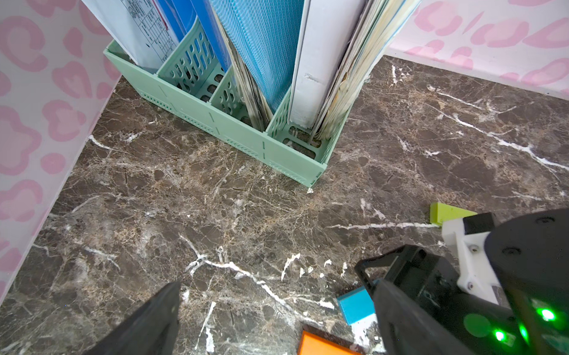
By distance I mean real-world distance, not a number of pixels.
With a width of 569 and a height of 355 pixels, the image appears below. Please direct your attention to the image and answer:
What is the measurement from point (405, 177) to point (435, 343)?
0.322 meters

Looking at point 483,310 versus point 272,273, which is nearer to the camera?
point 483,310

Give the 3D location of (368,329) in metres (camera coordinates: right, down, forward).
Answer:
(0.114, 0.194, 0.282)

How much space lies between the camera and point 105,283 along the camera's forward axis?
27.0cm

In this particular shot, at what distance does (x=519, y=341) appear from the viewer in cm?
12.5

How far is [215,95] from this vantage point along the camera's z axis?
0.261 metres

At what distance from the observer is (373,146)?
0.353 metres

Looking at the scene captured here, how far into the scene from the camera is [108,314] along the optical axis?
0.260 meters

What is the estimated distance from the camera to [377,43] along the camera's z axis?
0.563ft

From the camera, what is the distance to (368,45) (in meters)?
0.175

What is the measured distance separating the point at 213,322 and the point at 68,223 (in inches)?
9.87

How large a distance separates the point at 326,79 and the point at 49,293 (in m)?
0.443

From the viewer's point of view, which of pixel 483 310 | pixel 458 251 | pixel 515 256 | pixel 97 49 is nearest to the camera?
pixel 515 256

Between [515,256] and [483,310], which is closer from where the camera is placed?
[515,256]

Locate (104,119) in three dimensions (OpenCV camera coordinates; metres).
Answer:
(-0.301, -0.091, 0.330)

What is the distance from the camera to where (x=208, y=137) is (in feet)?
1.099

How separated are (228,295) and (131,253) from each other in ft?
0.489
